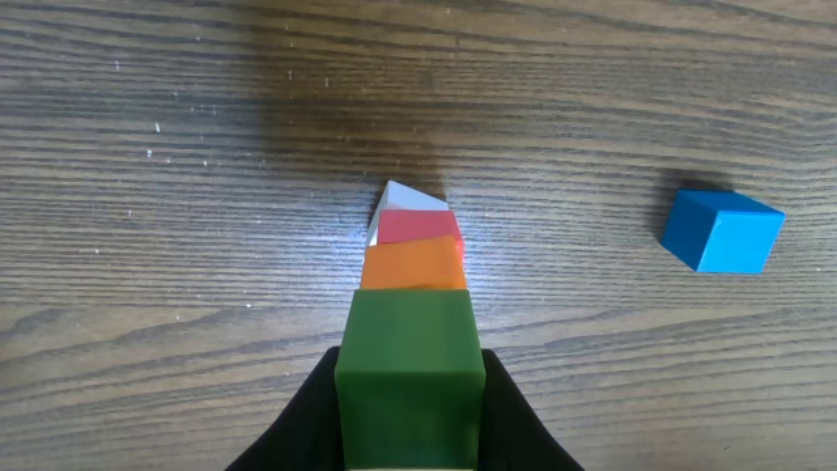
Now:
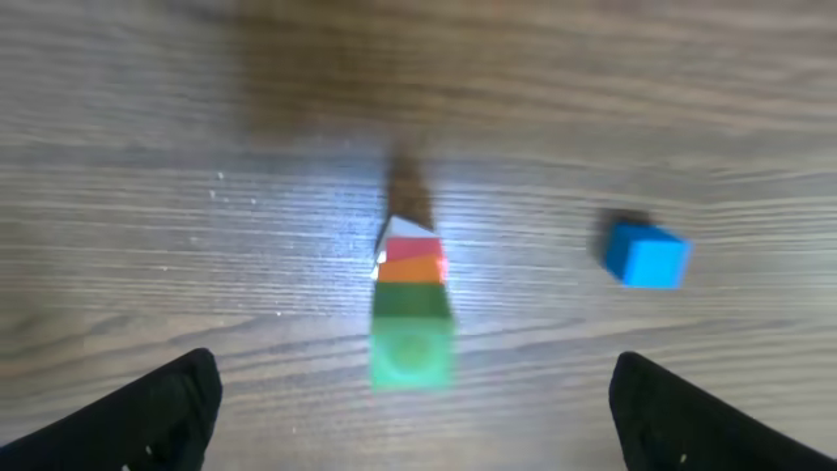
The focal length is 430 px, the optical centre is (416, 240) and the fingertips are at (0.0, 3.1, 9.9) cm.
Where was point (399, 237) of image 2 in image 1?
[398, 210]
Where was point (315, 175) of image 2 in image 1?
[283, 127]
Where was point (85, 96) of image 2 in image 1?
out of view
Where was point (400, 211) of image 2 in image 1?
[400, 173]
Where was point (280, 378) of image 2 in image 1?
[255, 381]
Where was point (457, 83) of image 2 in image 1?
out of view
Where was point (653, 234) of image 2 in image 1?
[729, 204]
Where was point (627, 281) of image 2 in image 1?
[689, 264]
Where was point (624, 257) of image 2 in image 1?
[690, 234]
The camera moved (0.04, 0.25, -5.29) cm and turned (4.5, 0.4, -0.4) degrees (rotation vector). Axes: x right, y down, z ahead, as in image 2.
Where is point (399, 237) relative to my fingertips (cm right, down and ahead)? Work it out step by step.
Match in image 1: (398, 210)
Lens distortion: small
Without the rotation = (398, 210) rotated by (-4.5, -0.4, 0.4) degrees = (395, 244)
Parallax in y = 244 - 237 = 7 px, too small to triangulate
Estimated depth ≈ 20.7 cm
Right of the camera = (x - centre x) * depth / focal length = (399 - 416) * 20.7 / 430 = -0.8 cm
Down from the camera = (y - centre y) * depth / focal length = (237 - 240) * 20.7 / 430 = -0.1 cm
From the fingertips = (right, down, depth) - fingertips = (-0.8, -0.1, 20.7) - (0.0, 3.1, 9.9) = (-0.8, -3.2, 10.8) cm
Is that point where the fingertips would close? no
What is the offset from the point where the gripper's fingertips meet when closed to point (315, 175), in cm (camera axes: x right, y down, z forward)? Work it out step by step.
Match in image 1: (283, 127)
Lens distortion: small
Without the rotation = (283, 127) rotated by (-4.5, -0.4, 0.4) degrees = (283, 161)
Parallax in x = 283 - 315 = -32 px
Pixels from centre = 283 - 416 = -133 px
Depth = (focal length * move right - pixels from centre * move ahead) / parallax = (430 * 0.04 - (-133) * (-5.29)) / (-32) = (17.2 - 703.57) / (-32) = -686.37 / (-32) = 21.4 cm
Right of the camera = (x - centre x) * depth / focal length = (315 - 416) * 21.4 / 430 = -5.0 cm
Down from the camera = (y - centre y) * depth / focal length = (175 - 240) * 21.4 / 430 = -3.2 cm
From the fingertips = (right, down, depth) - fingertips = (-5.0, -3.2, 21.4) - (0.0, 3.1, 9.9) = (-5.0, -6.3, 11.5) cm
Is that point where the fingertips would close? no
